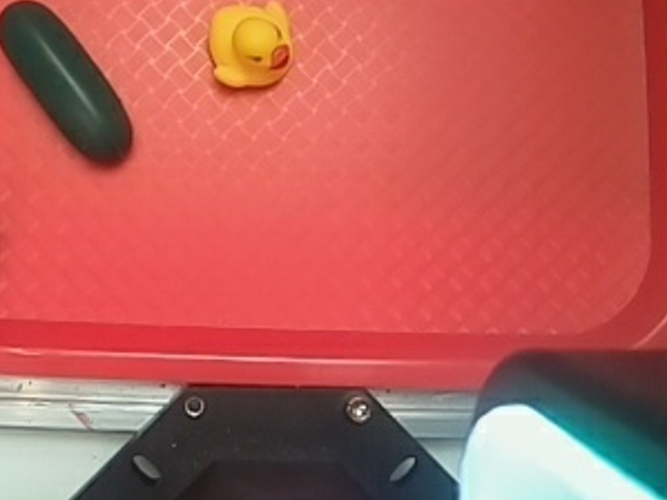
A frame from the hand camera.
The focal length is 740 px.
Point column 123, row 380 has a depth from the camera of 28.7 cm.
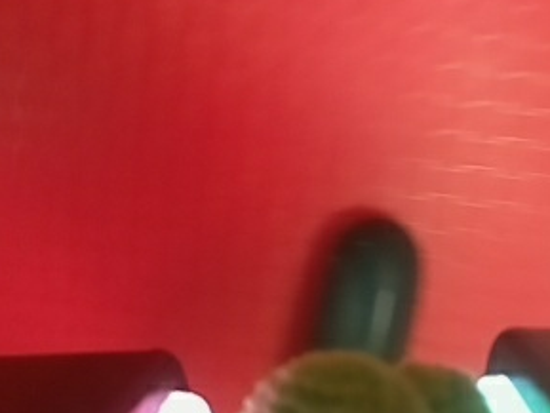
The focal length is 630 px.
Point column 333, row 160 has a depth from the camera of 16.7 cm.
